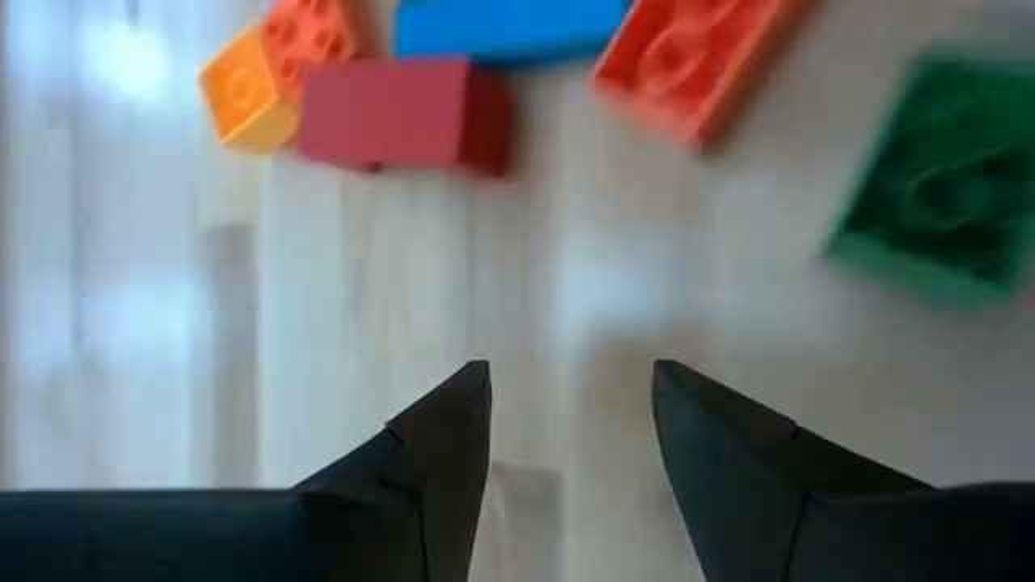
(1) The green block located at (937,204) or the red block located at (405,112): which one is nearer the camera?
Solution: The green block.
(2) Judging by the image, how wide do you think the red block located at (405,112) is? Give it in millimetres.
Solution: ~30 millimeters.
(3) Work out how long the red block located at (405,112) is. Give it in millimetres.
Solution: ~66 millimeters.
